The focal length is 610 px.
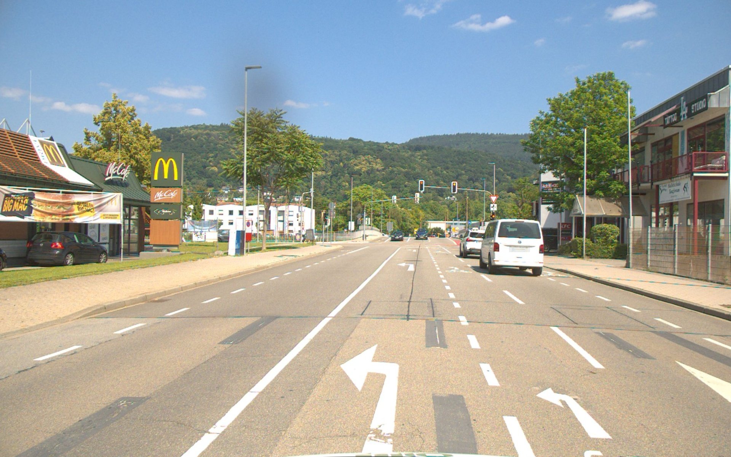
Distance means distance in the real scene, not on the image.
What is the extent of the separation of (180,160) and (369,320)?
841 inches

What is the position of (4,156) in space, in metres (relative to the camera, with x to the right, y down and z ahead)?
(-14.49, -2.58, 24.26)

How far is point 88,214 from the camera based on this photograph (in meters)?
20.2

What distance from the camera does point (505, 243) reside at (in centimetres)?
2177

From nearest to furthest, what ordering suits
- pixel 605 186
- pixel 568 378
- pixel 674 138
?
pixel 568 378 < pixel 674 138 < pixel 605 186

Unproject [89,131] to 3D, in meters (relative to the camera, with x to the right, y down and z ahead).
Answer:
(-25.15, -7.87, 54.77)

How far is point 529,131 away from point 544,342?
3152 cm

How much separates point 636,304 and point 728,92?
2074 centimetres

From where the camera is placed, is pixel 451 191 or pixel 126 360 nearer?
pixel 126 360

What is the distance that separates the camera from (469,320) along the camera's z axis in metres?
10.5

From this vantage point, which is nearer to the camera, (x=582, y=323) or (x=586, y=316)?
(x=582, y=323)

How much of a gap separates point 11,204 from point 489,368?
665 inches

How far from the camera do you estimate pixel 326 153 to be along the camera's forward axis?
4001cm

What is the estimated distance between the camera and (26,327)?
983cm

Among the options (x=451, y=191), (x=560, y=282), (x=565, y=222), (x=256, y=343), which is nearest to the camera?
(x=256, y=343)

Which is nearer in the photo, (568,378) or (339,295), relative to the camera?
(568,378)

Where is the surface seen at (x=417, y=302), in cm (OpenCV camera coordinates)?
(96, 153, 1274)

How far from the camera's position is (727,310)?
1218 centimetres

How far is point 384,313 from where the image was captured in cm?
1116

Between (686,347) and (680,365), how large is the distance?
4.83ft

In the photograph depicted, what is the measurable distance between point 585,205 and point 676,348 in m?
27.5

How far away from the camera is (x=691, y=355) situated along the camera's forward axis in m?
8.09

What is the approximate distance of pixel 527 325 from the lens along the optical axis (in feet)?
33.2
